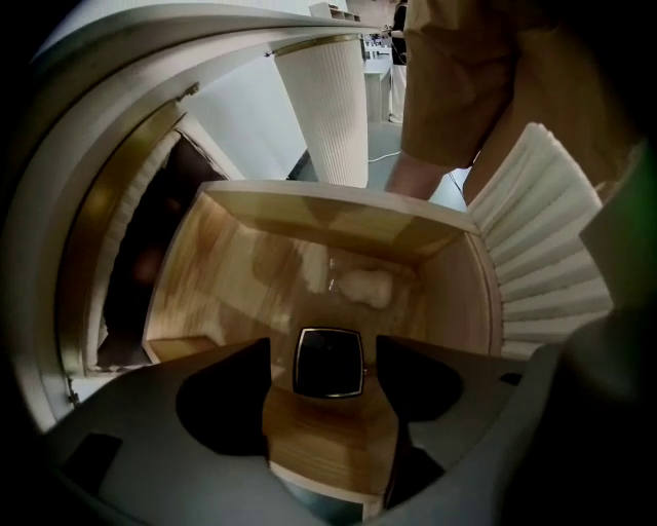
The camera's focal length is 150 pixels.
Give the depth of the spot at [377, 166] relative to the camera. In millimetres, please.

Somewhere near 780 mm.

So how far away from us is the spot at [385, 151] in this picture? In millimetres, please.

I'd say 812 mm.

Where along the depth axis is the spot at [381, 170], counting from the camera? In millimetres, please.

Roughly 772 mm from the viewpoint.

